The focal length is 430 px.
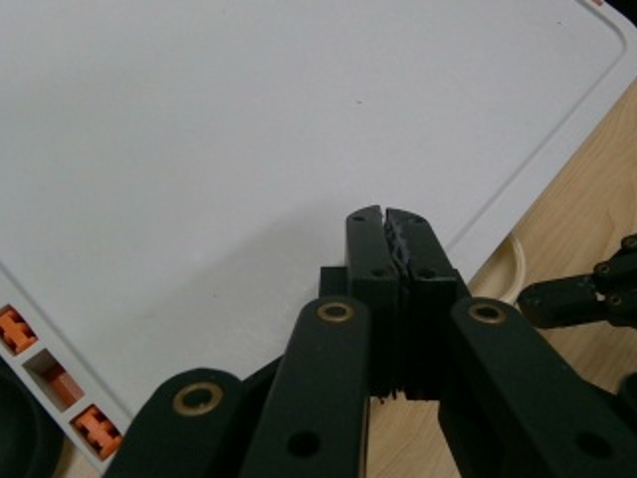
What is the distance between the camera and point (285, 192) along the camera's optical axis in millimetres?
120

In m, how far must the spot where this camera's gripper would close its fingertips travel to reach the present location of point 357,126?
0.043

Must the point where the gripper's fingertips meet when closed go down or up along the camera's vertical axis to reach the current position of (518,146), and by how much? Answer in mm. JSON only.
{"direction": "up", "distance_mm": 33}

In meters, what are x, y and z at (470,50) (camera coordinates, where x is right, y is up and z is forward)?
(0.056, 0.069, 0.155)

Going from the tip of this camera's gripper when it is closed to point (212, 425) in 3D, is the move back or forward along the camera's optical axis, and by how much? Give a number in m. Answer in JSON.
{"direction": "back", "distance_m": 0.059}

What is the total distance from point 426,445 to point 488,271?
0.130 m

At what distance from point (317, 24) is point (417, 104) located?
0.045 m

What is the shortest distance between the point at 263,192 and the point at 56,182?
0.167 ft

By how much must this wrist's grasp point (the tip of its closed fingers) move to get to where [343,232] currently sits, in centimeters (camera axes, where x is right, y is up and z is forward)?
(-0.9, 0.4, 0.8)

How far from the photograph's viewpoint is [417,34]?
0.154 m

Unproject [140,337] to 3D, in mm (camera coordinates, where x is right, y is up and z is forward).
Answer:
(-39, -22, 98)

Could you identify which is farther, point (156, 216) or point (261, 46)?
point (261, 46)

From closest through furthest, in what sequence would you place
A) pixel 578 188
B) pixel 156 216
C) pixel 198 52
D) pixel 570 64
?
pixel 156 216 → pixel 198 52 → pixel 570 64 → pixel 578 188

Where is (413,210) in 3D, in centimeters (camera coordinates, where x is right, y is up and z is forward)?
(2.7, 0.8, 12.4)

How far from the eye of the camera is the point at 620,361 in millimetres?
302

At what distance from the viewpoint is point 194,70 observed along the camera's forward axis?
0.132 metres

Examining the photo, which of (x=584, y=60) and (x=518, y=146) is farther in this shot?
(x=584, y=60)

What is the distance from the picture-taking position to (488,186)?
131 mm

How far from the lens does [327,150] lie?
128 millimetres

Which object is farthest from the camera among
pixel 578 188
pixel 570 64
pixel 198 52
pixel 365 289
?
pixel 578 188

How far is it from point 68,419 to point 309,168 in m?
0.082

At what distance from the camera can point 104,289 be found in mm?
101

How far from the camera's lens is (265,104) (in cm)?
13.1

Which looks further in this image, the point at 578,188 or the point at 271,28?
the point at 578,188

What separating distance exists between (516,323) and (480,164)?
3.14 inches

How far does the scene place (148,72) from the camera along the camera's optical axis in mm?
129

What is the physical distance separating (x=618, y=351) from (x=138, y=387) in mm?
338
